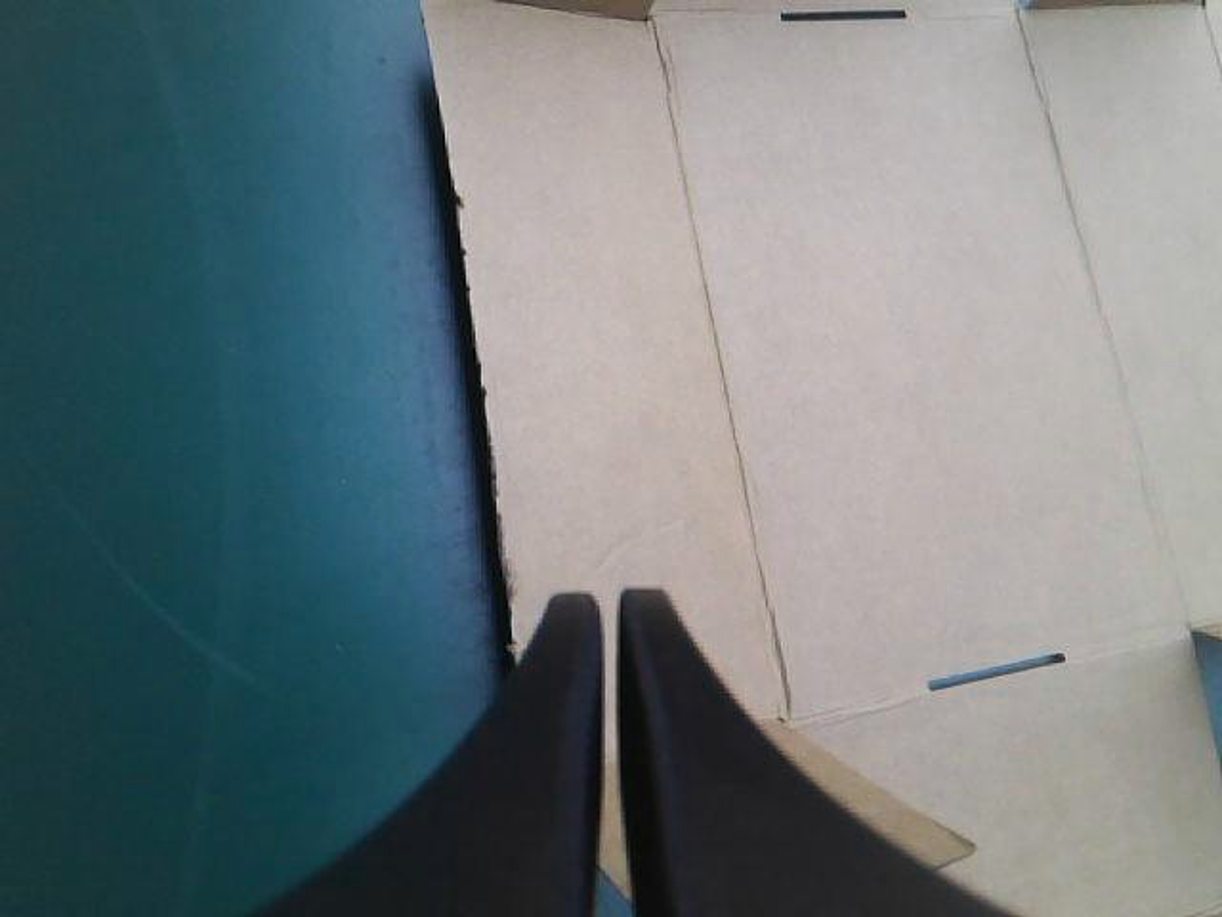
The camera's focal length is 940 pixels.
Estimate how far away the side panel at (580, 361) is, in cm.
36.3
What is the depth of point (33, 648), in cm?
28.4
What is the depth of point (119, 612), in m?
0.292
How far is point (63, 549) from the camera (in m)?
0.293
